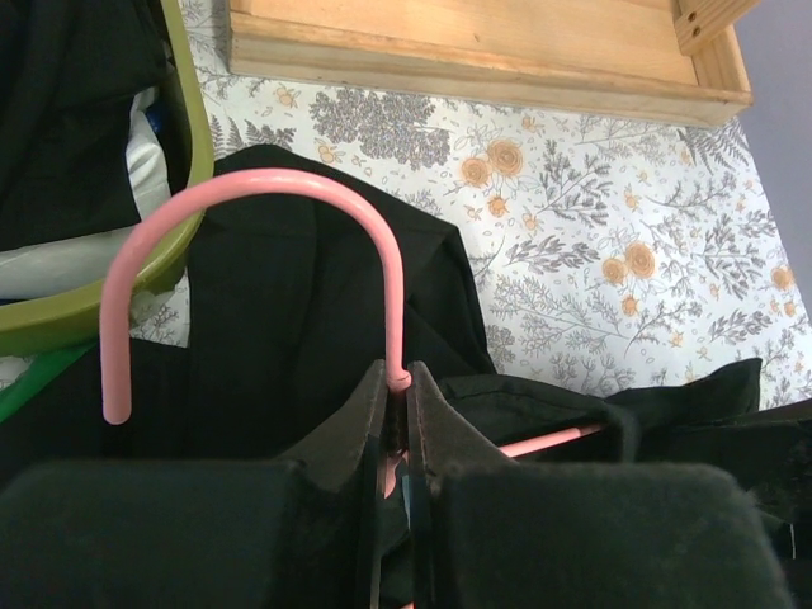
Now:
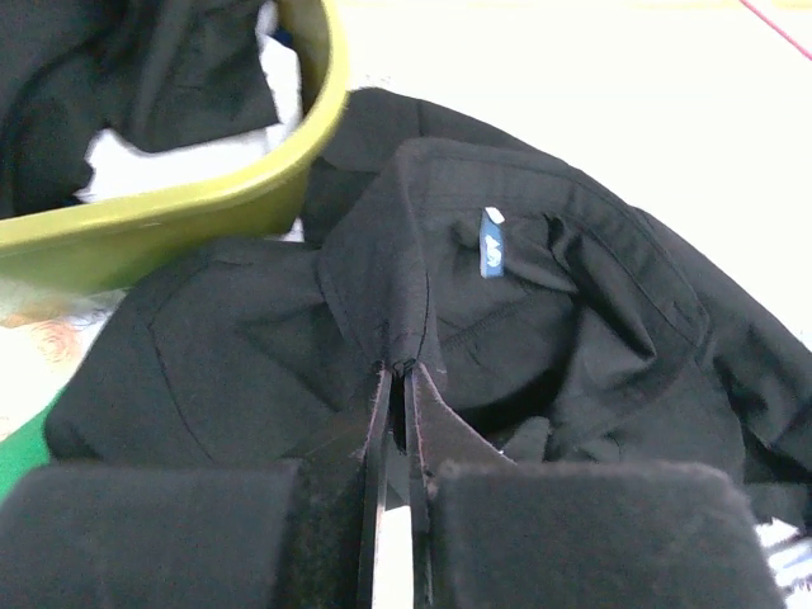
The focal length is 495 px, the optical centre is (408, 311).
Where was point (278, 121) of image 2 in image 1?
[140, 220]
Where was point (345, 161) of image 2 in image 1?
[238, 222]
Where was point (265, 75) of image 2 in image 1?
[128, 171]
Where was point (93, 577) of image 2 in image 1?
on the gripper
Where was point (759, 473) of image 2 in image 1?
hidden
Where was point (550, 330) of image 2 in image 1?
hidden
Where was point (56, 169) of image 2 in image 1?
out of view
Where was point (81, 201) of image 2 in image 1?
out of view
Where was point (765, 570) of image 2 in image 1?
on the gripper
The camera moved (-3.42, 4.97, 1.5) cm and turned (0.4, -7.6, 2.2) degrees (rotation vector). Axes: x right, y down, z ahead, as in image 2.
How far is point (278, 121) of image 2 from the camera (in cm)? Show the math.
In image 1: (140, 220)
Lens distortion: small
Corrected for the turn = (140, 220) rotated by (-0.4, 7.6, -2.2) degrees = (217, 237)
Disparity in y = 237 - 121 = 116 px
Pixels from centre = 237 - 311 = -74 px
Depth = (focal length * move down - pixels from centre * move ahead) / disparity = (495 * 4.97 - (-74) * 1.5) / 116 = (2460.15 - (-111)) / 116 = 2571.15 / 116 = 22.2 cm
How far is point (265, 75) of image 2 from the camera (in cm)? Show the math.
In image 1: (128, 171)
Lens distortion: small
Corrected for the turn = (128, 171) rotated by (-0.4, 7.6, -2.2) degrees = (205, 192)
Disparity in y = 192 - 75 = 117 px
Pixels from centre = 192 - 311 = -119 px
Depth = (focal length * move down - pixels from centre * move ahead) / disparity = (495 * 4.97 - (-119) * 1.5) / 117 = (2460.15 - (-178.5)) / 117 = 2638.65 / 117 = 22.6 cm
